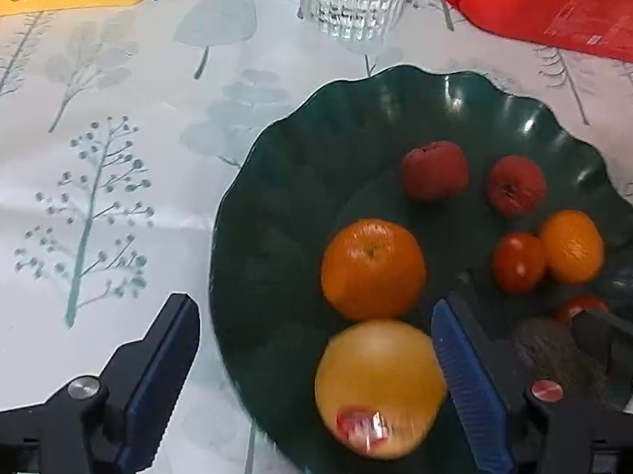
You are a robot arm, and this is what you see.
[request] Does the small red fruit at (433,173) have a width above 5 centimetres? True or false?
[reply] False
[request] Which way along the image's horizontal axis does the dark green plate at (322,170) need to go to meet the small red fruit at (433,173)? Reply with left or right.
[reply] Right
